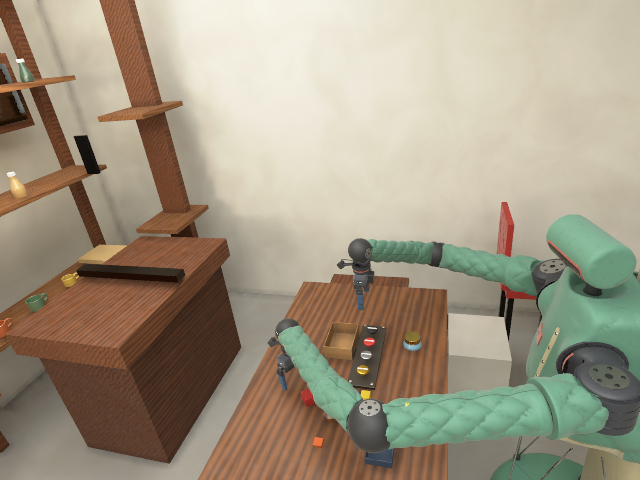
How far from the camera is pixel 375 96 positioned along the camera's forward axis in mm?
2450

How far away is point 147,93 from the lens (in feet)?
8.01

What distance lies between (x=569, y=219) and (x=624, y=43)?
1565 millimetres

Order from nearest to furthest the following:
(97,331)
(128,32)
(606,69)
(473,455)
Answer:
(97,331) → (473,455) → (606,69) → (128,32)

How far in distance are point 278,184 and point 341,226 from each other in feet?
1.74

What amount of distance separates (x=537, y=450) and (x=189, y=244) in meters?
2.12

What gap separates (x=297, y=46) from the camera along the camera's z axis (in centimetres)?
243.4

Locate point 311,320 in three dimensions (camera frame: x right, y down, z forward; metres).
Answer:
(-0.037, 0.353, 1.814)

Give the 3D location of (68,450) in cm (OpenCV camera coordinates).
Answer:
(-136.6, 114.3, 224.4)

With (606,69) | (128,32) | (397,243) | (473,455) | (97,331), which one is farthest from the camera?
(128,32)

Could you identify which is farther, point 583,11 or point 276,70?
point 276,70

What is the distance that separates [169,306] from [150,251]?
597mm

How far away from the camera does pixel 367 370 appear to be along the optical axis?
4.799 feet

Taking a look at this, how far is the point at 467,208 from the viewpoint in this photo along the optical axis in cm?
262.0

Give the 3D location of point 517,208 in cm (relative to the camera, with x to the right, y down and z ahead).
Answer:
(121.3, -19.4, 253.8)

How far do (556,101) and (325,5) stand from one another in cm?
136.2

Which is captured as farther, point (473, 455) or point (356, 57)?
point (356, 57)

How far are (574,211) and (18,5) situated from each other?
3663mm

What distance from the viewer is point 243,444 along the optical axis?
1296 mm

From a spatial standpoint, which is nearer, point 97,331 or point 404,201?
point 97,331

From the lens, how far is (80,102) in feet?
9.85

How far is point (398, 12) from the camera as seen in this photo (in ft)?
7.28

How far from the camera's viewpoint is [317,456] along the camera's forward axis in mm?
1232
